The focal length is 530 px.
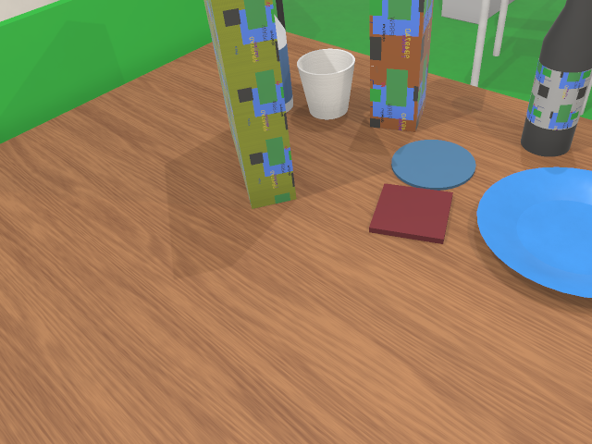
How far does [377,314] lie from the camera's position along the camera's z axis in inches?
20.22

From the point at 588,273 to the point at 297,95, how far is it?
50.3 cm

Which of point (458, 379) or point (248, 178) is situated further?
point (248, 178)

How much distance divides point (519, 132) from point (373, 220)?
0.27 m

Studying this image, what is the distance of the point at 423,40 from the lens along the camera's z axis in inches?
26.02

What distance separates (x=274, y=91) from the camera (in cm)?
55.3

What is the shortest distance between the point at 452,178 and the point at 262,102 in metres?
0.26

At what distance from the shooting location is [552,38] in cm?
59.0

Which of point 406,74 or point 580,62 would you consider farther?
point 406,74

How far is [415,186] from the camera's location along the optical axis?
64.9 cm

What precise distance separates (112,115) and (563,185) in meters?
0.67

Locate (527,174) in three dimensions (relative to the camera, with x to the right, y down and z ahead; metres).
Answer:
(0.272, -0.056, 0.622)

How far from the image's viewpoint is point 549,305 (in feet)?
1.65

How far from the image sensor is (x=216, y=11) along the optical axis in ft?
1.60

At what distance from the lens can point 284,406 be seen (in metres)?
0.45

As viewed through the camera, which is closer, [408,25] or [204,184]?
[408,25]

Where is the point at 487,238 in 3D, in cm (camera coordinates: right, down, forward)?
(20.0, 1.7, 55.0)

